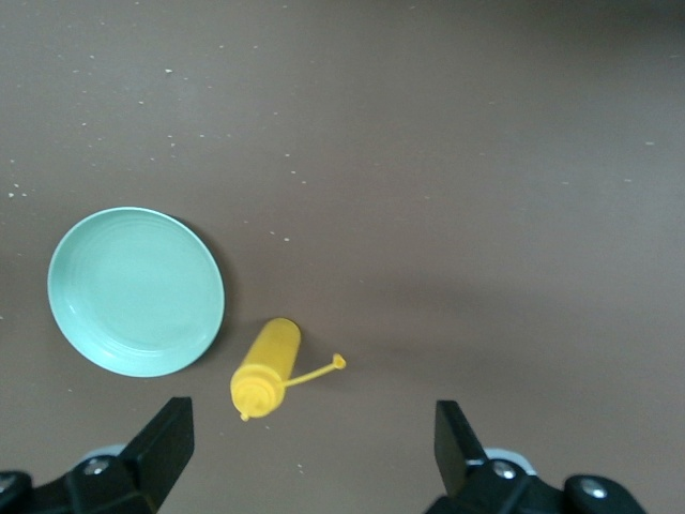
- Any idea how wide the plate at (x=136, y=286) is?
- 19.9 centimetres wide.
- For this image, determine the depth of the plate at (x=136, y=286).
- Estimated at 48.4 centimetres.
